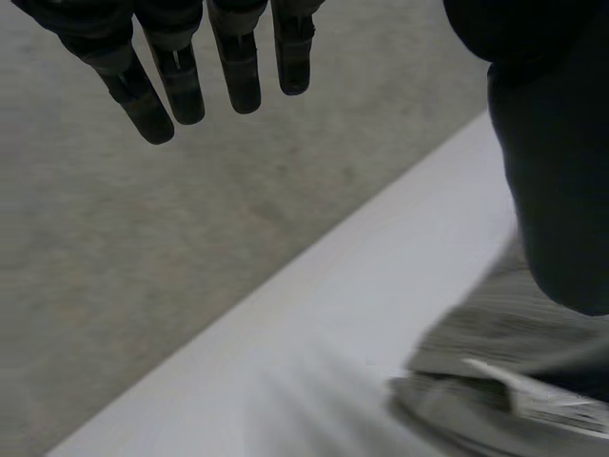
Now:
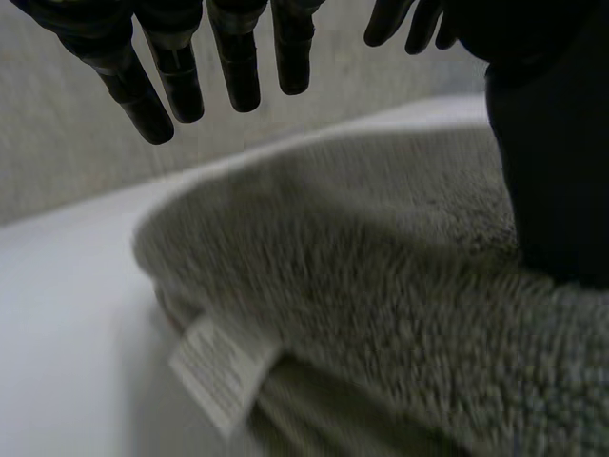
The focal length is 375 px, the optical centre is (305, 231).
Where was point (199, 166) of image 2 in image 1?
[310, 247]
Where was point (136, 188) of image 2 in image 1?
[268, 286]
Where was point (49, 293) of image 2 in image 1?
[270, 414]
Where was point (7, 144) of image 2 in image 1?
[164, 283]
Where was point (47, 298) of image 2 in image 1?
[272, 419]
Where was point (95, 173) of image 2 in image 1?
[232, 284]
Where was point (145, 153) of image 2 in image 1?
[264, 252]
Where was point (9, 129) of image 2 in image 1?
[163, 272]
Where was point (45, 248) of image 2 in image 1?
[233, 368]
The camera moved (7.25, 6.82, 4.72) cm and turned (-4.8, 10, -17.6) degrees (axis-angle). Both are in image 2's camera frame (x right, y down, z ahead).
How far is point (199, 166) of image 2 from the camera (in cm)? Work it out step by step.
In image 1: (310, 247)
Lens distortion: small
Corrected for the turn = (310, 247) rotated by (4.8, -10, 17.6) degrees = (245, 207)
Disparity in x = 245 − 199 = 46 px
Pixels from centre = 245 − 305 = -60 px
Depth = (focal length × move right − pixels from centre × move ahead) / disparity = (375 × 7.25 − (-60) × 4.72) / 46 = (2718.75 − (-283.2)) / 46 = 3001.95 / 46 = 65.3 cm
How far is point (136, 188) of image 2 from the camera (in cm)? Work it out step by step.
In image 1: (268, 286)
Lens distortion: small
Corrected for the turn = (268, 286) rotated by (4.8, -10, 17.6) degrees = (191, 232)
Disparity in x = 191 − 136 = 55 px
Pixels from centre = 191 − 305 = -114 px
Depth = (focal length × move right − pixels from centre × move ahead) / disparity = (375 × 7.25 − (-114) × 4.72) / 55 = (2718.75 − (-538.08)) / 55 = 3256.83 / 55 = 59.2 cm
